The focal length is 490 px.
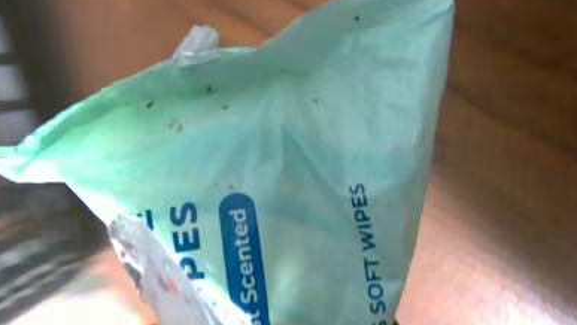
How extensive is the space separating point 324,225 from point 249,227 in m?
0.01

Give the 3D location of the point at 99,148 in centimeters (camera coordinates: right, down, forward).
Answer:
(-3.0, -0.2, 7.7)

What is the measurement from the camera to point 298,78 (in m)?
0.08

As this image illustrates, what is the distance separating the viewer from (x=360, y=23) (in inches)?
3.23

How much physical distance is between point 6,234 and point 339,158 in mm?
408

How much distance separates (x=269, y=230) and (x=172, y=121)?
0.075 ft

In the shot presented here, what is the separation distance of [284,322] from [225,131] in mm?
29

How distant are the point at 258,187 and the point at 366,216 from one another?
0.02 m

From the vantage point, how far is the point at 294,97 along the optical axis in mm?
76

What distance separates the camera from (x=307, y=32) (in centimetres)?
8.1

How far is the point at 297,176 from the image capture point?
72 millimetres

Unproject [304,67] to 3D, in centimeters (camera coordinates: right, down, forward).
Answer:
(0.3, -1.5, 7.9)

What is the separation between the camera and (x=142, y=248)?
2.84 inches

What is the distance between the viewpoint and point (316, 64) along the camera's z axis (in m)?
0.08

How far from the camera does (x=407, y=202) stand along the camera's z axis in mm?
72

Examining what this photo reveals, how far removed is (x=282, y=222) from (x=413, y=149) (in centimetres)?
2.3

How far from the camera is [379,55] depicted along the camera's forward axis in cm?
8.0

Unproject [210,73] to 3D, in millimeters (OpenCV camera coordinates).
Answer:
(-12, -14, 78)
